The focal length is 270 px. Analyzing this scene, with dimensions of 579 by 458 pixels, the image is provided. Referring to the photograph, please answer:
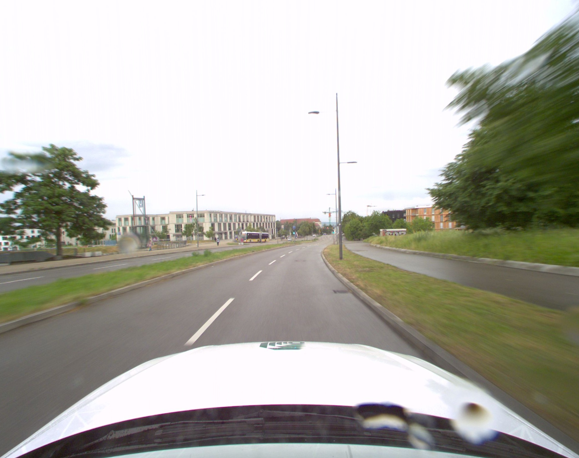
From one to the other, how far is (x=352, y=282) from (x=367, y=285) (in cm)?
79

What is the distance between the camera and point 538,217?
14073mm

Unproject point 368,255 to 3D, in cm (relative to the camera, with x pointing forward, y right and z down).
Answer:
(1974, 559, 191)

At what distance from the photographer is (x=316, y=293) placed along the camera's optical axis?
7.60m

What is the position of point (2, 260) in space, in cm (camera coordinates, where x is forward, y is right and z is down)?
(2654, -2918, 322)

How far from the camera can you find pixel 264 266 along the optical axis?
1494cm

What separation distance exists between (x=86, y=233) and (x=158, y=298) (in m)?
25.8

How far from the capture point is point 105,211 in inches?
1119

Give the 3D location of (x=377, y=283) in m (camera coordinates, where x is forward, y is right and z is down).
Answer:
(8.20, 2.57, 1.61)

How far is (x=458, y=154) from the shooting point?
2925 mm

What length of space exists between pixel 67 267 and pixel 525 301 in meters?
21.9

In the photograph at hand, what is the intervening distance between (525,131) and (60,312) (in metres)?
7.99

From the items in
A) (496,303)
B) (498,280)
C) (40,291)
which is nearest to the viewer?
(496,303)

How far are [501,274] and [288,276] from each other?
6.96 m

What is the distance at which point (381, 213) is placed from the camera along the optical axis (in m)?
68.2

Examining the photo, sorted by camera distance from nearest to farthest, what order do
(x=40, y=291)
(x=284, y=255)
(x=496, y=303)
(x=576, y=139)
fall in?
(x=576, y=139) < (x=496, y=303) < (x=40, y=291) < (x=284, y=255)

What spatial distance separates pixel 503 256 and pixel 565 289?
5351 millimetres

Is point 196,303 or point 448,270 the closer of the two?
point 196,303

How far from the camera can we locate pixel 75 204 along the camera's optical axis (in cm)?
2498

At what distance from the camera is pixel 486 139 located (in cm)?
241

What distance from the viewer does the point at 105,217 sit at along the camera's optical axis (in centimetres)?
2861

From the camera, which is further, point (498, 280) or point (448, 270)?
point (448, 270)

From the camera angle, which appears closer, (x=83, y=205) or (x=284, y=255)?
(x=284, y=255)
